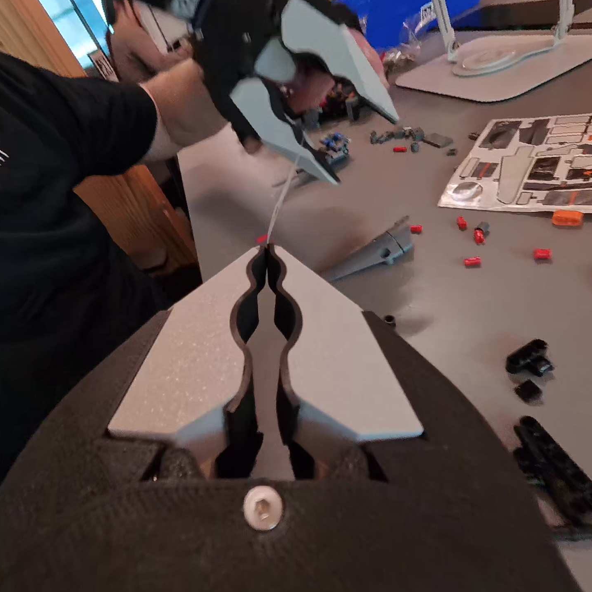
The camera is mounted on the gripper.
> What's the z-distance of the printed sticker sheet at pixel (564, 162) from the camera?
From the lens, the printed sticker sheet at pixel (564, 162) is about 281 mm away.
> Which one's further back, the thin white strip at pixel (282, 196) or the spot at (19, 288)?
As for the thin white strip at pixel (282, 196) and the spot at (19, 288), the farther away is the thin white strip at pixel (282, 196).
> Which lies at the greater depth: the spot at (292, 133) or the long grey tapered lego shell at pixel (372, 256)?
Of the spot at (292, 133) and the long grey tapered lego shell at pixel (372, 256), the one farther from the camera is the long grey tapered lego shell at pixel (372, 256).
> What's the depth to the spot at (486, 254)?
The z-distance from the camera to the spot at (486, 254) is 252 mm.
